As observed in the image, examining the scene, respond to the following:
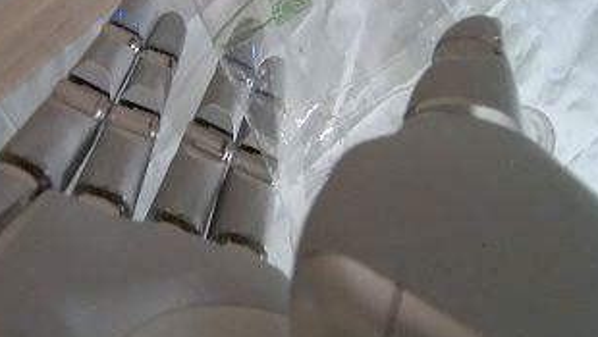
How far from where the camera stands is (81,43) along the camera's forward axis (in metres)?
0.506

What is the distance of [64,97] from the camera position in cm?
10.3

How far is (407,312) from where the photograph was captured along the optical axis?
5.2 centimetres

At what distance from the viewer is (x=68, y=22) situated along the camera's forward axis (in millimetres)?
420

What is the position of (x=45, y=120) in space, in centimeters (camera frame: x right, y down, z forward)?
(-6.4, -1.1, 9.7)

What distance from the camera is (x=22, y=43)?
372 millimetres

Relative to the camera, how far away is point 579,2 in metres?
0.697

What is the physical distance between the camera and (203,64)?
555mm

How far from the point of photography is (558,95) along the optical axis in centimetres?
71.0

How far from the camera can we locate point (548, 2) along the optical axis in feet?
2.242
